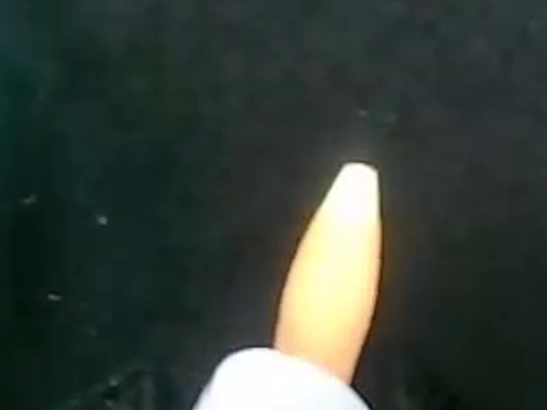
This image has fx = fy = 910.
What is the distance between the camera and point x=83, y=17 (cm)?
Roughly 11.4 centimetres
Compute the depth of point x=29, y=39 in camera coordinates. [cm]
Roughly 11.5 centimetres
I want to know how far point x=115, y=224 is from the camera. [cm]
Roughly 12.3 centimetres
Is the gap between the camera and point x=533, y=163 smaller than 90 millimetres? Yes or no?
No
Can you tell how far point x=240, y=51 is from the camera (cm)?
Roughly 11.5 centimetres
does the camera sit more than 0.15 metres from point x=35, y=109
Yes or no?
No
